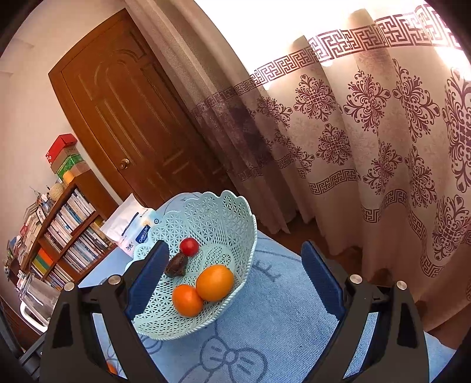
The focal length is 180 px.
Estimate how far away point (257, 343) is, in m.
0.122
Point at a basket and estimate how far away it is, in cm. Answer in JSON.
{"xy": [223, 224], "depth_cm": 25.8}
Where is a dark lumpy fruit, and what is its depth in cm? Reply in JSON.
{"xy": [175, 267], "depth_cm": 21.7}
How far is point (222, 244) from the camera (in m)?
0.251
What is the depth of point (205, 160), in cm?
123.9
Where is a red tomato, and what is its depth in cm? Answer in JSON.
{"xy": [188, 246], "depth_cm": 25.5}
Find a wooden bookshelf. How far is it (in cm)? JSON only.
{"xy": [87, 182], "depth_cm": 90.0}
